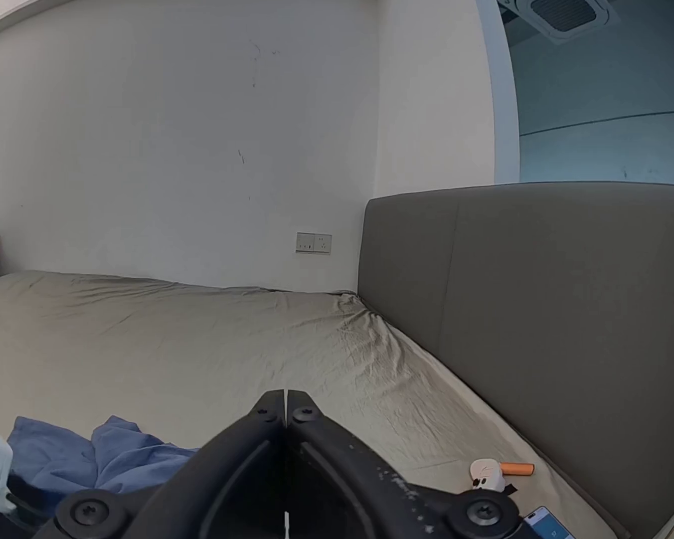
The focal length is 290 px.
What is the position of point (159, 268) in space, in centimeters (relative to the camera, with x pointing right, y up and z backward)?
(-86.9, 0.3, -121.2)

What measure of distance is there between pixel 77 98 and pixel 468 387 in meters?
2.11

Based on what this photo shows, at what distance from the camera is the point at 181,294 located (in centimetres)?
108.9

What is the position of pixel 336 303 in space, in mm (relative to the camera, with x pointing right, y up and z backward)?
(0, -154, -1288)

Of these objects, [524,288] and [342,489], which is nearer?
[342,489]

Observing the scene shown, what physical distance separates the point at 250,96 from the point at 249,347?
46.31 inches

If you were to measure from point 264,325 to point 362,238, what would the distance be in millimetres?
724

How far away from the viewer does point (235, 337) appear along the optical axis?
795mm

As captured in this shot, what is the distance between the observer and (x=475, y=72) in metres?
0.67

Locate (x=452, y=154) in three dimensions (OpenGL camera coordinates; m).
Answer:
(0.380, 0.363, -0.832)

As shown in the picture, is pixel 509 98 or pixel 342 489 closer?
pixel 342 489

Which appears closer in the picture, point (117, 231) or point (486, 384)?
point (486, 384)

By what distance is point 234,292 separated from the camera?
125.4cm

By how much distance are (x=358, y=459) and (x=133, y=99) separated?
1664 mm

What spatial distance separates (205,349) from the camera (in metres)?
0.69

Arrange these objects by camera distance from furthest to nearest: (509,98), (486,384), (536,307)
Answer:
1. (509,98)
2. (486,384)
3. (536,307)

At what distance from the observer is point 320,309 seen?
46.75 inches

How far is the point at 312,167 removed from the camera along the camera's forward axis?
133.4 centimetres

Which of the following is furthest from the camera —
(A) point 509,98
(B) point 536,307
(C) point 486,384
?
(A) point 509,98

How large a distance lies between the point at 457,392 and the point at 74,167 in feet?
6.17

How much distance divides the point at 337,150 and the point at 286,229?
18.78 inches

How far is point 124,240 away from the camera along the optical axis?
44.71 inches

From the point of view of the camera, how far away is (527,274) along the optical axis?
1.620ft
